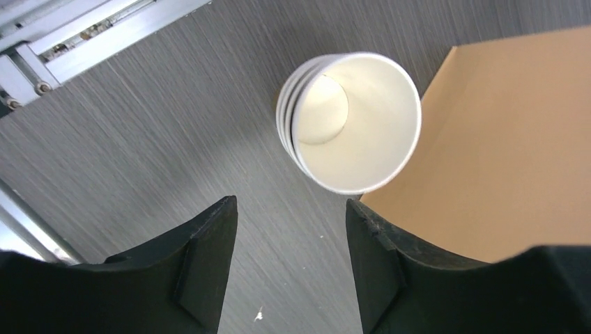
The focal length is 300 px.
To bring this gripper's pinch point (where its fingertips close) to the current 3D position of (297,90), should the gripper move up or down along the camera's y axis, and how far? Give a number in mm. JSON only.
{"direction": "up", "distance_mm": 66}

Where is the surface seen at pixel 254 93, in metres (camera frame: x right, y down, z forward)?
(-0.041, -0.074, 0.296)

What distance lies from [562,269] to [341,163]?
8.21 inches

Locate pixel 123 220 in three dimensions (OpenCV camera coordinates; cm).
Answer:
(-17.3, 5.1, 30.0)

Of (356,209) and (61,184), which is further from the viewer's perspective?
(61,184)

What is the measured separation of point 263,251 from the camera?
13.67 inches

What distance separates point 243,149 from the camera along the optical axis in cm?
30.9

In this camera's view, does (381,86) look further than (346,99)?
No

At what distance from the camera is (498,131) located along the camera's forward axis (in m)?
0.235

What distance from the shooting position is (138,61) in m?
0.265

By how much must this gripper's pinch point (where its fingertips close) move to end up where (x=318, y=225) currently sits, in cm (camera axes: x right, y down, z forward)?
(3.0, 4.9, 20.6)

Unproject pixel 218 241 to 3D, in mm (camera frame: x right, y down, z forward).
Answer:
(-29, 27, 112)

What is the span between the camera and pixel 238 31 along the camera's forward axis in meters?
0.277

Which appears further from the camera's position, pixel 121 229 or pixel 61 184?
pixel 121 229

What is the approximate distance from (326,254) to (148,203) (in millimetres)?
210

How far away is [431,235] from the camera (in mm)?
246

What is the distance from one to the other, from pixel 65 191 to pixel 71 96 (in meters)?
0.089

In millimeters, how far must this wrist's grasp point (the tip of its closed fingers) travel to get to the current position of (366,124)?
127

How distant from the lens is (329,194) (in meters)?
0.347

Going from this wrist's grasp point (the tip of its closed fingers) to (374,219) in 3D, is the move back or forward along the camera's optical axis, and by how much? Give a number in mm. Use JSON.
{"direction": "back", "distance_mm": 37}

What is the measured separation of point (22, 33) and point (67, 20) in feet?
0.127

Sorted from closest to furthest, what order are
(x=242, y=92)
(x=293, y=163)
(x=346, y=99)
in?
(x=346, y=99) → (x=242, y=92) → (x=293, y=163)

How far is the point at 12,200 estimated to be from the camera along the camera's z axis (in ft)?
0.882

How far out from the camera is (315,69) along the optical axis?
0.601ft

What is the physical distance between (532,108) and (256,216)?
26.4cm

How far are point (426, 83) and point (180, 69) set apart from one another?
0.260 m

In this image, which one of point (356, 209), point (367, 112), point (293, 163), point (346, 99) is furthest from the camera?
point (293, 163)
